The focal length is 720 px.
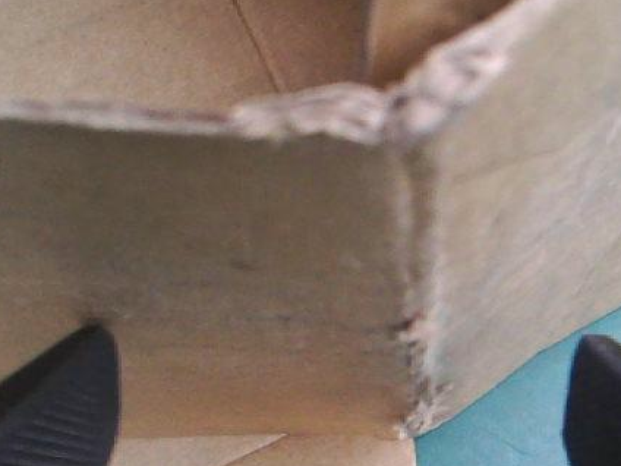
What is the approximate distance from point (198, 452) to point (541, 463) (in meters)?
0.10

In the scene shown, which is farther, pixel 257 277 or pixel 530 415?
pixel 530 415

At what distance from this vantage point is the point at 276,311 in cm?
11.5

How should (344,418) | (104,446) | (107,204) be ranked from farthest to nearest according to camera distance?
(344,418), (104,446), (107,204)

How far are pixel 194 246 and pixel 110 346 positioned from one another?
1.39 inches

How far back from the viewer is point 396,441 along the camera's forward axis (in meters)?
0.21

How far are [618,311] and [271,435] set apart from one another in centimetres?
11.2

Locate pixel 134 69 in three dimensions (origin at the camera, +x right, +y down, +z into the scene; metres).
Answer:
(-0.066, -0.062, 0.272)

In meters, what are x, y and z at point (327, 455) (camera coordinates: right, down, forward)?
(0.005, 0.062, 0.208)

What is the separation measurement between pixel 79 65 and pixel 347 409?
173 millimetres

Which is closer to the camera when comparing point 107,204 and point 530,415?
point 107,204

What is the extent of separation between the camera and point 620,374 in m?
0.10

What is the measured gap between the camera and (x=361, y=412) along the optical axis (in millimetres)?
180

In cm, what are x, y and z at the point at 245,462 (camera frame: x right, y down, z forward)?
(-1.8, 6.4, 21.0)

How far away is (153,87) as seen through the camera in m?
0.27

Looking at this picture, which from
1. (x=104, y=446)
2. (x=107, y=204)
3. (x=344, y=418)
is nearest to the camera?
(x=107, y=204)

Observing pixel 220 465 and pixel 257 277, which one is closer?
pixel 257 277

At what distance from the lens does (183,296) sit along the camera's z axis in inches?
4.35

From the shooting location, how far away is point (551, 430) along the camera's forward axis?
21.3 centimetres

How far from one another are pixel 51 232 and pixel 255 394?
8.7cm

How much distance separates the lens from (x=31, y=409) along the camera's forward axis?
9.4 centimetres

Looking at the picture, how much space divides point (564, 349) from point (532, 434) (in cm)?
2.7

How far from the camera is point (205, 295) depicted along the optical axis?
4.31 inches
